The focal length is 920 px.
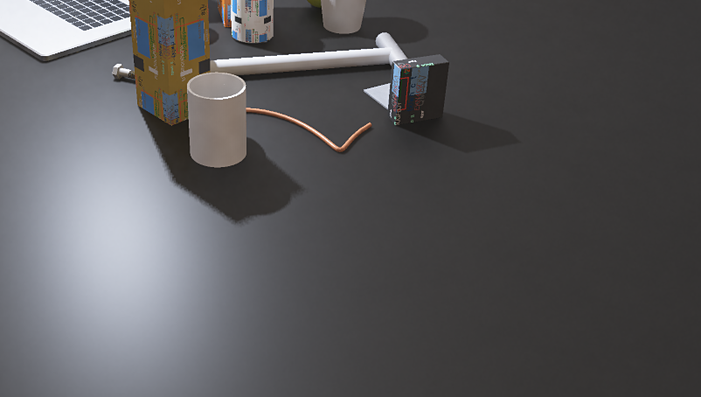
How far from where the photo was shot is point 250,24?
4.708ft

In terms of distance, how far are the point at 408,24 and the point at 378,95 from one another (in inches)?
10.80

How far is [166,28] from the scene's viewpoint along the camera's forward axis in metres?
1.157

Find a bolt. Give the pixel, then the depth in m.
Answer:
(122, 72), 1.329 m

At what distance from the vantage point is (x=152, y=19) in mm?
1168

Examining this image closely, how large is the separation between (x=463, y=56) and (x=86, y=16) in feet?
1.997

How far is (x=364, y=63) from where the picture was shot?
1.403 metres

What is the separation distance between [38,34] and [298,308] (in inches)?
28.94

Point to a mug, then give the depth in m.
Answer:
(217, 119), 1.118 m

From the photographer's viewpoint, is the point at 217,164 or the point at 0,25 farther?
the point at 0,25

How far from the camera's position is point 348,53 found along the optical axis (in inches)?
54.86

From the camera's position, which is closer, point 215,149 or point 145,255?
point 145,255

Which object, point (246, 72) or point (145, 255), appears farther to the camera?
point (246, 72)

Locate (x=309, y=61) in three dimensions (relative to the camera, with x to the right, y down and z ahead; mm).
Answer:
(-61, -204, 1376)

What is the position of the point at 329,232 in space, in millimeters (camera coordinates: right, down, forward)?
(-24, 39, 1056)

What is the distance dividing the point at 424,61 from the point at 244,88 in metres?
0.261

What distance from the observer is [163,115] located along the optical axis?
123.9 cm

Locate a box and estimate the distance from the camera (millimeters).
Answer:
(417,89), 1250 millimeters

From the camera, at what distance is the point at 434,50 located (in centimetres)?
147.7

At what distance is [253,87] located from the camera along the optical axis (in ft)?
4.389
